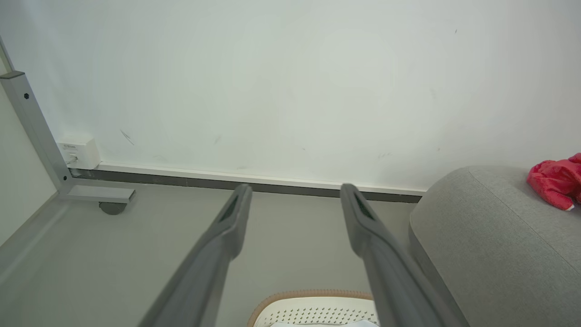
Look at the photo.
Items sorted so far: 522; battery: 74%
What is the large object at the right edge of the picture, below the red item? It is a rounded piece of grey upholstered furniture, like a sofa or pouf.
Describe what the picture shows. Two grey gripper fingers reach over a grey floor towards a pale wall, with a cream perforated basket at the bottom, a grey upholstered piece with a red item on it at the right, and a metal frame on a caster at the left.
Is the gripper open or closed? It is open.
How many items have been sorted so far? 522 items
What's the depth of point (167, 268) in this frame? Answer in a sentence. Measured from the camera, point (167, 268) is 54.2 centimeters away.
What's the distance from my viewpoint to point (244, 88)? Answer in a sentence. The depth of point (244, 88) is 60.4 centimeters.
